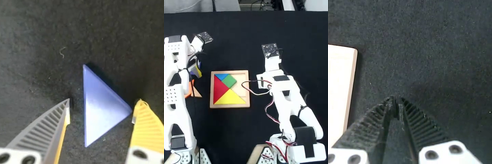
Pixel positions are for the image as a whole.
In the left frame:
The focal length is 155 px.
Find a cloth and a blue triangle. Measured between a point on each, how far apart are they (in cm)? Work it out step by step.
Cloth: pixel (25, 41), depth ≈ 8.8 cm
Blue triangle: pixel (100, 107), depth ≈ 10.5 cm
Difference in the image plane ≈ 6.1 cm
Depth difference = 10.5 - 8.8 = 1.7 cm
Straight-line distance = √(difference in the image plane² + depth difference²) = √(6.1² + 1.7²) = 6.3 cm
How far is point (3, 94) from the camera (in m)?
0.102
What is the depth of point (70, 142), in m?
0.116
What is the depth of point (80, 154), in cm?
12.0
